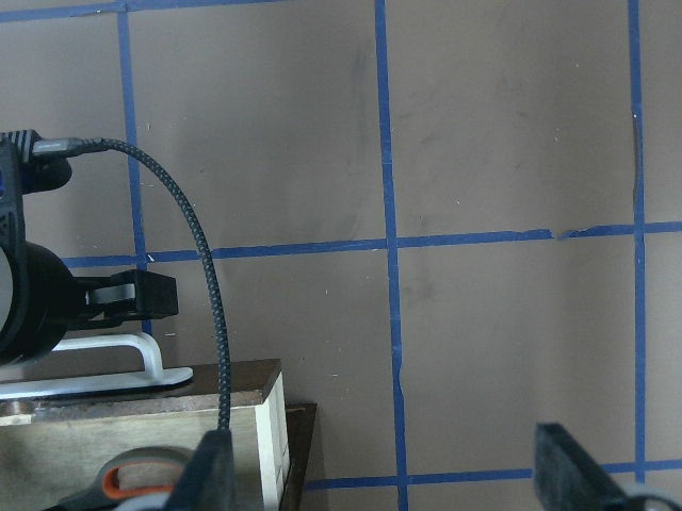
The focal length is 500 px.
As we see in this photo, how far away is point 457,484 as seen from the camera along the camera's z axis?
498 millimetres

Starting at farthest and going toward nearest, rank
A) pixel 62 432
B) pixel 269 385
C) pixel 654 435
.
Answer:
pixel 654 435 > pixel 62 432 > pixel 269 385

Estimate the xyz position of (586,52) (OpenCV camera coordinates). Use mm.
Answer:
(229, -192, 462)

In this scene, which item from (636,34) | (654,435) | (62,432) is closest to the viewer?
(62,432)

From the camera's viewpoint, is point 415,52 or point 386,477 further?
point 386,477

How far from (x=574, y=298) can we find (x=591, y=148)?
14.5cm

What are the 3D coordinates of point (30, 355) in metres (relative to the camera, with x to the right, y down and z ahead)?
(-0.175, 0.055, 0.276)

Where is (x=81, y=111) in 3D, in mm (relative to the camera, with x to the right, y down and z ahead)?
(-250, -140, 473)

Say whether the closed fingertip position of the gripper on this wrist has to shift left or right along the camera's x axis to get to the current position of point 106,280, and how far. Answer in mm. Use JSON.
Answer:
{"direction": "left", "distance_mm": 162}

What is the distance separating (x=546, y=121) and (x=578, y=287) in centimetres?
16.3

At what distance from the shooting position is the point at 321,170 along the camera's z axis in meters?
0.474

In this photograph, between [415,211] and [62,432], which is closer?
[62,432]

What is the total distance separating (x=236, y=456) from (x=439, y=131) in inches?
13.14

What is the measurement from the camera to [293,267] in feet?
1.583

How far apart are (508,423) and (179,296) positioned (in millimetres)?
349

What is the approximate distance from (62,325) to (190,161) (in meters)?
0.230

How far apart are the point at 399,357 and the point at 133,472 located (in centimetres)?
25.1

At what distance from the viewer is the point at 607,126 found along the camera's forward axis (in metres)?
0.467

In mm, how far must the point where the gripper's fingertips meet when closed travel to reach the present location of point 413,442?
363

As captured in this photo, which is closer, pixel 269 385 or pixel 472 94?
pixel 269 385

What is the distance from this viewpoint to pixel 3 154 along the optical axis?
0.272 meters

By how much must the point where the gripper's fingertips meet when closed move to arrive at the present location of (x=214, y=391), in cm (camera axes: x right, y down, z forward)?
(-10.1, 3.6, 18.5)

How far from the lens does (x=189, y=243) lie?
48.2 cm

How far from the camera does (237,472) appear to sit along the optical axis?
369 millimetres

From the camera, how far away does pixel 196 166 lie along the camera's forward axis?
476mm

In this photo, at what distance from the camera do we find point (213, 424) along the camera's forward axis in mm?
368

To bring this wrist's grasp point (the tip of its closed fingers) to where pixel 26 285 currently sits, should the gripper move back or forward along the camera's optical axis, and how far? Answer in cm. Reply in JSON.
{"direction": "forward", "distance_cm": 9.0}
